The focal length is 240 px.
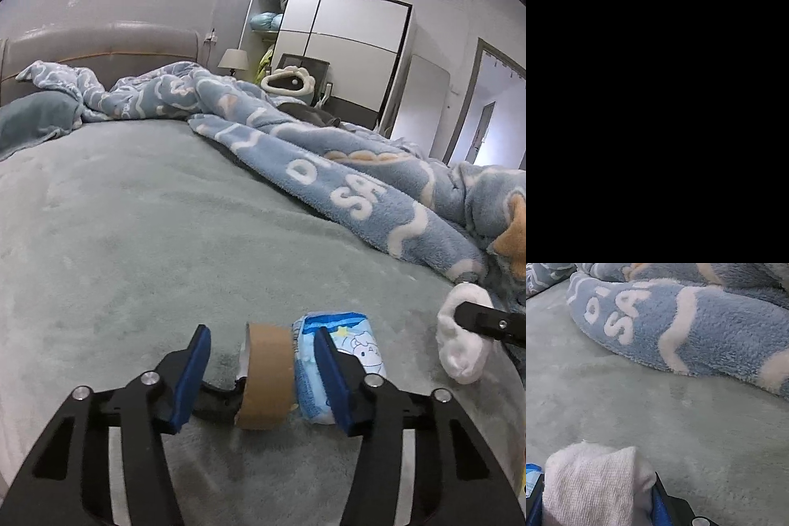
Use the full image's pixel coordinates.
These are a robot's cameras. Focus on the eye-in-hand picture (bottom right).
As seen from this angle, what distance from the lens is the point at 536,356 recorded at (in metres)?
0.363

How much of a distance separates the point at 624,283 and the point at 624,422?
0.566 feet

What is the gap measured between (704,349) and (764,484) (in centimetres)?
10.6

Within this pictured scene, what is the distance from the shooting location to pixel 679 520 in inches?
3.12

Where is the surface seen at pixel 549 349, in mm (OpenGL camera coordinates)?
(-174, 77, -361)

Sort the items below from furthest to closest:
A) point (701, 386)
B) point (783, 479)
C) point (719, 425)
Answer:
point (701, 386)
point (719, 425)
point (783, 479)

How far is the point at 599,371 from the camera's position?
26.0cm

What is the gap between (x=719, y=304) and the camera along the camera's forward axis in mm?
169

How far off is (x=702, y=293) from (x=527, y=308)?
0.725 metres

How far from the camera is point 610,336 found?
0.849 ft

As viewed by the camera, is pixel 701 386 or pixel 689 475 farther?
pixel 701 386

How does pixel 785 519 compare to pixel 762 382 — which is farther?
pixel 762 382

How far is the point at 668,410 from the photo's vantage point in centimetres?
19.3

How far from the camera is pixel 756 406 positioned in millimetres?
166

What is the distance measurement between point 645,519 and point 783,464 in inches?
3.57

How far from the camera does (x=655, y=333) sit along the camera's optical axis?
20.9 centimetres

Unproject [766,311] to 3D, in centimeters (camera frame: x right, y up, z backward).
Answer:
(7.8, 5.7, -14.8)

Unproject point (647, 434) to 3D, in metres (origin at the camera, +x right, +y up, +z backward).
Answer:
(-0.007, -0.030, -0.183)

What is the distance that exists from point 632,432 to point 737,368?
3.73 inches

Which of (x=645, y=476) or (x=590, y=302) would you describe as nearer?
(x=645, y=476)

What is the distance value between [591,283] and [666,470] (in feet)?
0.995

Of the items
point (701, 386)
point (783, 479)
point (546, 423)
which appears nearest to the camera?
point (783, 479)

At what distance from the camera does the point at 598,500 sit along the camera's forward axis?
89 millimetres
